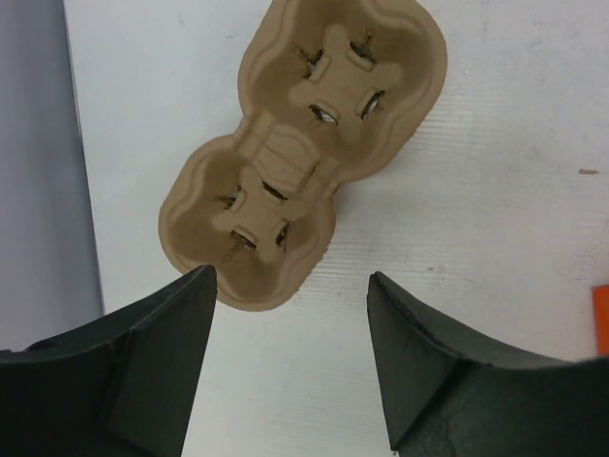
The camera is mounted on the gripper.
(1) What's the camera depth reading for the surface at 544,346?
Solution: Estimated at 11.3 inches.
(2) What's the camera depth reading for the surface at 589,378?
Solution: Estimated at 1.5 inches.
(3) What's the camera depth reading for the surface at 502,269?
Solution: Estimated at 11.1 inches.
